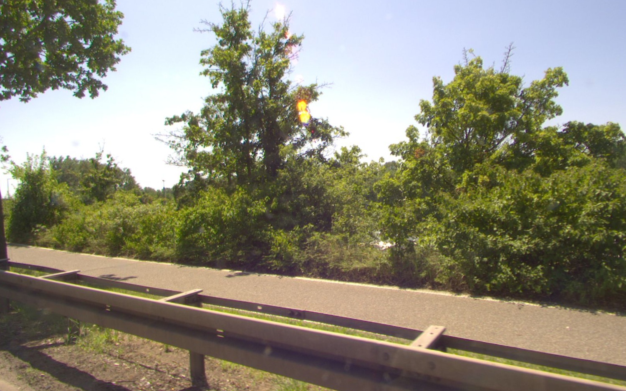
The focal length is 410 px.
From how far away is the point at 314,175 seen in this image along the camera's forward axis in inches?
337

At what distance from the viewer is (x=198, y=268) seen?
831 cm

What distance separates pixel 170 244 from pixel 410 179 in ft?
19.2

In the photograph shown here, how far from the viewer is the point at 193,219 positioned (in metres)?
9.09

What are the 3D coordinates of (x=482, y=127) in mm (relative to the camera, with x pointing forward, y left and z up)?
(7477, -3131, 1216)

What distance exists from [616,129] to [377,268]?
496cm

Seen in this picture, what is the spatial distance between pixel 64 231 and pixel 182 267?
6.97 meters

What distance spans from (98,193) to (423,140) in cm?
1863

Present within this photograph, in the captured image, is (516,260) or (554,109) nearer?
(516,260)

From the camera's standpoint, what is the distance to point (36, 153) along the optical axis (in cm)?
1639

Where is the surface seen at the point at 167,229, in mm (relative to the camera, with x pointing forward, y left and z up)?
(10247, 3587, -812)

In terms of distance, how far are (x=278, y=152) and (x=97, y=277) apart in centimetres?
473

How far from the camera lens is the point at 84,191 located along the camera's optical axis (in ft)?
70.4

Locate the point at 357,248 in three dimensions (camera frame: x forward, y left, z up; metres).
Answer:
(6.94, -0.75, -0.86)

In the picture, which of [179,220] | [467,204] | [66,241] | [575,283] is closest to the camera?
[575,283]

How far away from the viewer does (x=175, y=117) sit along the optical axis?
17.6m

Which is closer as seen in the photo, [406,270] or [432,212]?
[406,270]

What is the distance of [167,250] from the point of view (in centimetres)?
970

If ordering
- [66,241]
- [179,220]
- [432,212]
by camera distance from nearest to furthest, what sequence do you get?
1. [432,212]
2. [179,220]
3. [66,241]

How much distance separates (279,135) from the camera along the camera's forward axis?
35.0ft

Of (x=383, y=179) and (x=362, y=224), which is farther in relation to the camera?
(x=383, y=179)

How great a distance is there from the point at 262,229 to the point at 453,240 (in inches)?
169

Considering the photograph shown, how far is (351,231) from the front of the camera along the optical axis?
26.3ft
